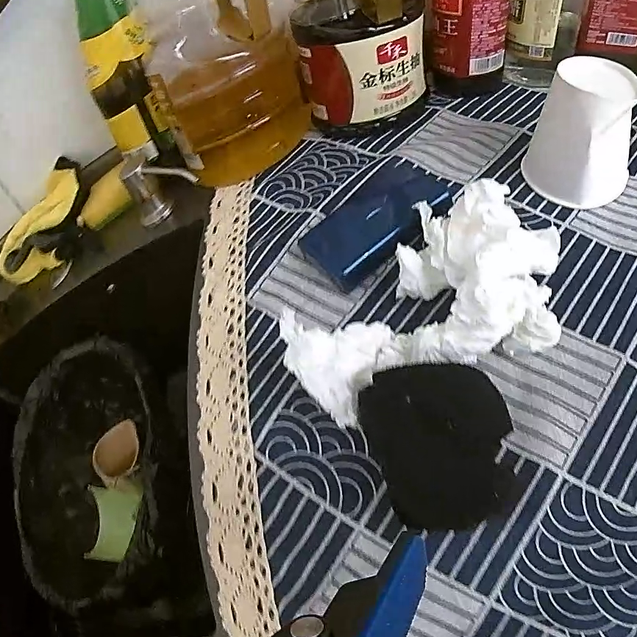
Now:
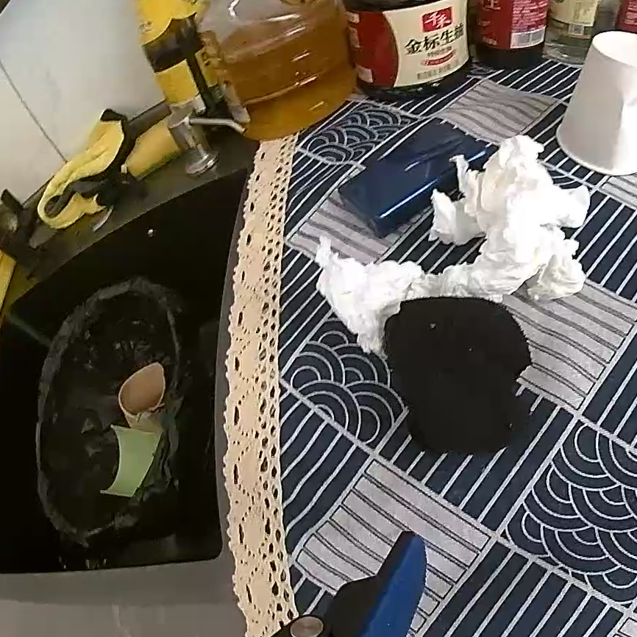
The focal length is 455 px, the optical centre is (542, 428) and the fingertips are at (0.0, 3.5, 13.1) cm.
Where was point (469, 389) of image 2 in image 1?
[449, 456]
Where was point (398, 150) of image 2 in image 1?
[358, 194]
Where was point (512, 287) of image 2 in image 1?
[486, 348]
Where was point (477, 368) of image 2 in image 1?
[456, 434]
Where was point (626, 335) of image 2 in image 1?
[606, 384]
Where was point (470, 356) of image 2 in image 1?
[448, 423]
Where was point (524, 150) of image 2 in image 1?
[490, 195]
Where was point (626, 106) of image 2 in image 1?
[594, 137]
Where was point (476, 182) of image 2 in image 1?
[441, 232]
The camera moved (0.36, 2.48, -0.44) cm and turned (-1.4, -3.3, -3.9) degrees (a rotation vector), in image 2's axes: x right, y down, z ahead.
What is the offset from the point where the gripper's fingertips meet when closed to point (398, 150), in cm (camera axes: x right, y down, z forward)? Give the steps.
Match in image 1: (358, 194)
Lens distortion: too large to triangulate
Depth by eye ≈ 25.2 cm
Right of the camera ≈ -9.6 cm
Down from the camera ≈ -18.6 cm
Offset = (right, down, depth) - fingertips = (-9.6, -18.6, 25.2) - (0.0, 3.5, 13.1) = (-9.6, -22.1, 12.1) cm
Between the fingers? no
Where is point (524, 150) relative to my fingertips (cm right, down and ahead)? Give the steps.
Match in image 1: (490, 195)
Lens distortion: too large to triangulate
Depth by eye ≈ 21.5 cm
Right of the camera ≈ -1.0 cm
Down from the camera ≈ -15.2 cm
Offset = (right, down, depth) - fingertips = (-1.0, -15.2, 21.5) - (0.0, 3.5, 13.1) = (-1.0, -18.7, 8.4) cm
Between the fingers? no
